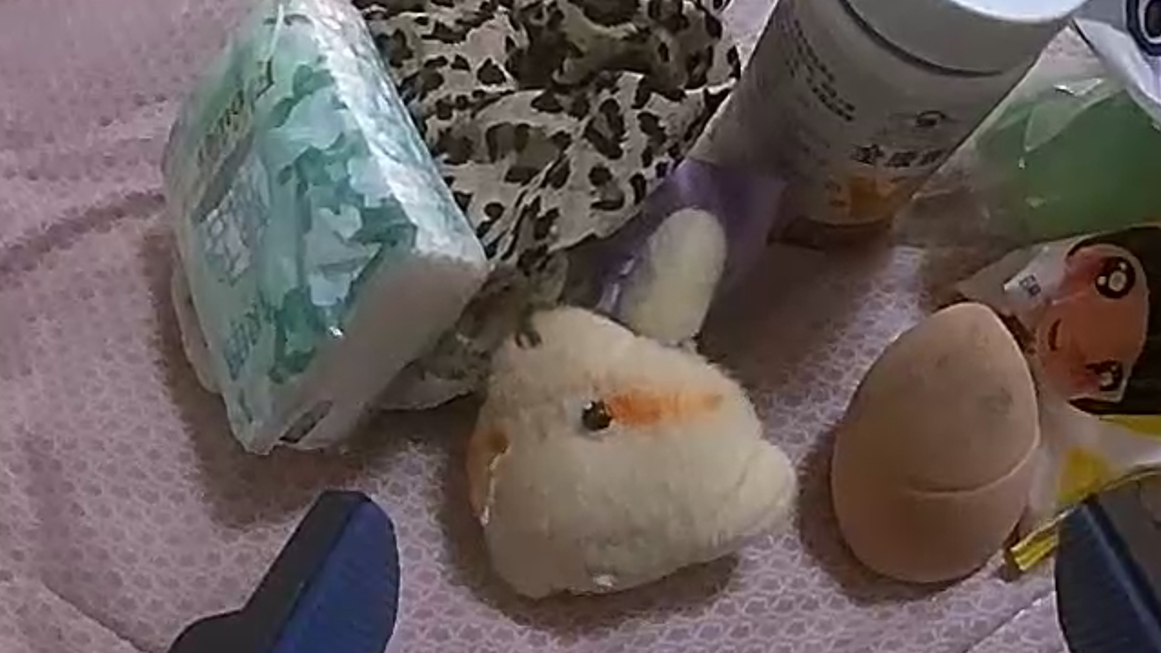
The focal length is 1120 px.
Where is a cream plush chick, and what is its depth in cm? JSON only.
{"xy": [612, 452], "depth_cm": 18.4}
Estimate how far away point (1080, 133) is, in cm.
21.8
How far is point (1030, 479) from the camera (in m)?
0.21
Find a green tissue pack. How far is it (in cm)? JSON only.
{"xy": [315, 224], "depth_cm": 17.4}
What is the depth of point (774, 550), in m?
0.20
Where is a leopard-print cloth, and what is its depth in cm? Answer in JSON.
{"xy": [552, 62], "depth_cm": 21.4}
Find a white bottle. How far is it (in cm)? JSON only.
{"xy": [921, 22], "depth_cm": 18.1}
